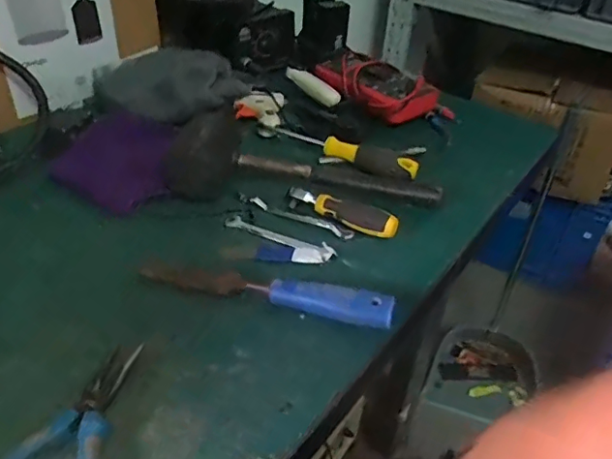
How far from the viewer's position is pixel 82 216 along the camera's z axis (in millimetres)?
531

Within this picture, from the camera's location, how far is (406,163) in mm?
620

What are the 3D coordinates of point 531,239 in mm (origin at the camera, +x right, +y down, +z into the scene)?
(677, 31, 1624)

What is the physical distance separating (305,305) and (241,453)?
133 mm

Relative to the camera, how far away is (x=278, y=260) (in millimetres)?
509

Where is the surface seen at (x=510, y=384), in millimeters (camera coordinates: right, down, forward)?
(534, 405, 1406)

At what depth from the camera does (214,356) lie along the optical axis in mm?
422

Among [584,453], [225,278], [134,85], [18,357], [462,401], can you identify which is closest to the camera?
[584,453]

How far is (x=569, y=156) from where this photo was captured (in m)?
1.453

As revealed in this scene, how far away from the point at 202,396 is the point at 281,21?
637 millimetres

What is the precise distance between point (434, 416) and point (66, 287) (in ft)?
3.462

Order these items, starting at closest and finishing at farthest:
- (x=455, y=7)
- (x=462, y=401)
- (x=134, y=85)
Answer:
1. (x=134, y=85)
2. (x=462, y=401)
3. (x=455, y=7)

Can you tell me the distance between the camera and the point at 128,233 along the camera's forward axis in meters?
0.515

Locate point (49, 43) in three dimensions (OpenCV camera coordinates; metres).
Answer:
(-0.317, -0.231, 0.662)

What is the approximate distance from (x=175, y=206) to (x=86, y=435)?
26.3cm

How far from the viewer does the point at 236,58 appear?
31.92 inches

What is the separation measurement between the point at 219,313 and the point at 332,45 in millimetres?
569

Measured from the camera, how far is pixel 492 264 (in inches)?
66.64

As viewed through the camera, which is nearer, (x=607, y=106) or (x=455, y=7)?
(x=607, y=106)

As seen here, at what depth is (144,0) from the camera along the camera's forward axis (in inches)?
29.17

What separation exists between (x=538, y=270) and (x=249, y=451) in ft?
5.060

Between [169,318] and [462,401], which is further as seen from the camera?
[462,401]
